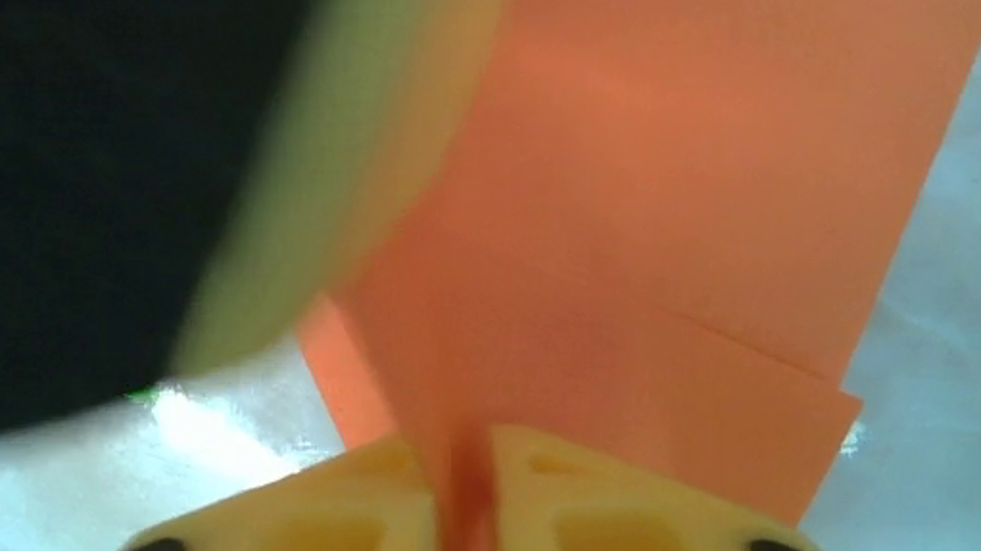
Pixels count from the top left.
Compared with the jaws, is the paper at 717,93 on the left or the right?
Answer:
right
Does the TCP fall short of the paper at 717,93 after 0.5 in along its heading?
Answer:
yes
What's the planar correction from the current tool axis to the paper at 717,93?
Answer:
1.3 in right and 1.5 in up
